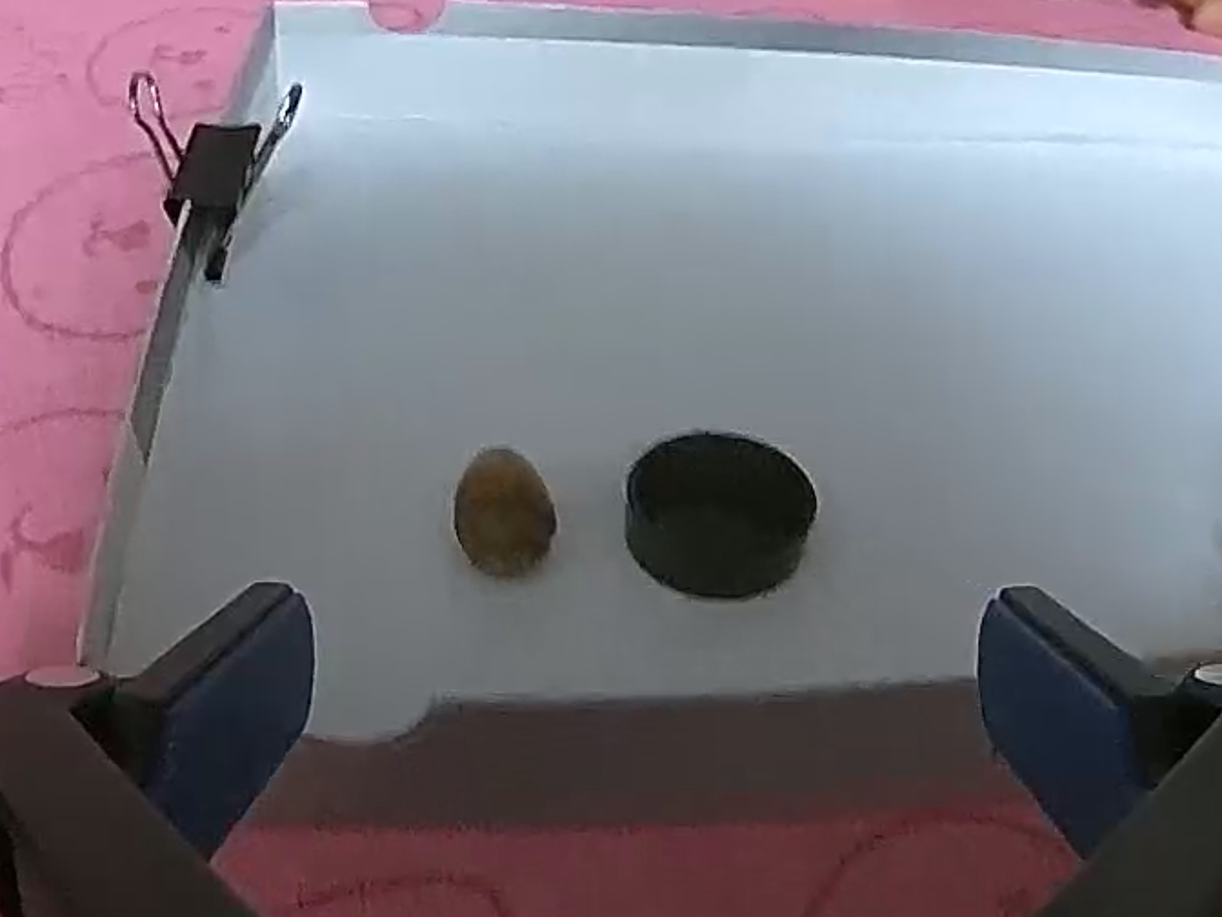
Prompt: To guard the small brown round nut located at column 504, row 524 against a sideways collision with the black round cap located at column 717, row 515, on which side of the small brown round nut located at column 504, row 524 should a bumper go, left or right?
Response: Right.

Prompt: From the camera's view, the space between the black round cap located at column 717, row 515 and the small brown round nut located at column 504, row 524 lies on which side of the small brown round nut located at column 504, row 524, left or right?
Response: Right.

